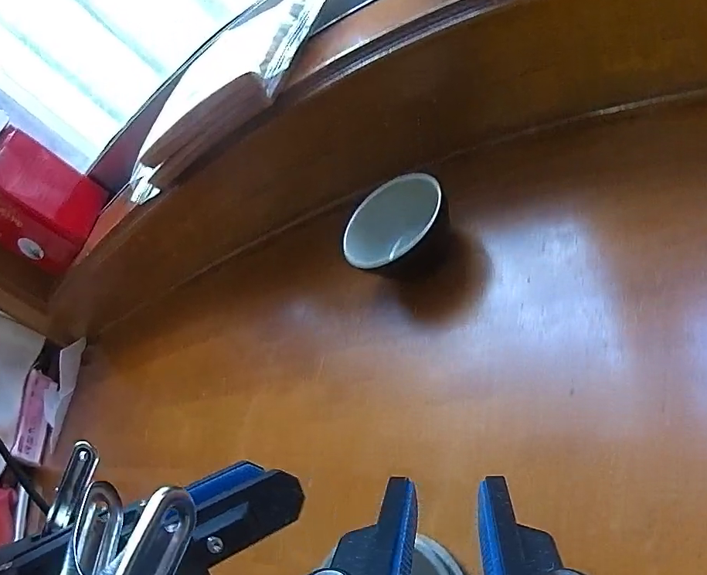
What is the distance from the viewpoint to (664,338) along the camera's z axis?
0.14 m

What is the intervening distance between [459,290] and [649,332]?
0.09m

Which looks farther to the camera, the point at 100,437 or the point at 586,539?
the point at 100,437

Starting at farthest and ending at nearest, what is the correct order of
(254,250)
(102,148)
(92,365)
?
(92,365) → (102,148) → (254,250)

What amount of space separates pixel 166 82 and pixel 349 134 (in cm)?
25.7

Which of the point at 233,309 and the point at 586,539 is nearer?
the point at 586,539

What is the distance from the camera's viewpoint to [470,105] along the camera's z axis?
0.779ft

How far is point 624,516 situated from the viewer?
0.12 meters

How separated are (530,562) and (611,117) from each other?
22.3cm

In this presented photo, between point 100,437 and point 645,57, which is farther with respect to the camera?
point 100,437

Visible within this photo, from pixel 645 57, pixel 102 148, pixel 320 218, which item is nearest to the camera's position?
pixel 645 57

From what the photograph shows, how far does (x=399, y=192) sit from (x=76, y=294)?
0.44m

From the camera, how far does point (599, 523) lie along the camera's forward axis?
124mm

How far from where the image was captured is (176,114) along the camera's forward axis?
280 mm

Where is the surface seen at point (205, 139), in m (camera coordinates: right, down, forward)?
(-0.095, -0.094, 0.279)

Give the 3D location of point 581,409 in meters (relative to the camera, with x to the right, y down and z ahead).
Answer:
(0.080, 0.042, 0.150)

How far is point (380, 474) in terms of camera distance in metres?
0.19

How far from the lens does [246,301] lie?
337 mm

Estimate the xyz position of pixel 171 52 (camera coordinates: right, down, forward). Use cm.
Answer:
(-21.7, -27.2, 47.2)

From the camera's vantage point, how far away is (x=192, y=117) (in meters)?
0.27

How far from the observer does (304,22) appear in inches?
10.47

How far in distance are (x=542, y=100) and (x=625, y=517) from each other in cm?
20.1

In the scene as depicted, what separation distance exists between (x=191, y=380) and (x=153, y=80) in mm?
380
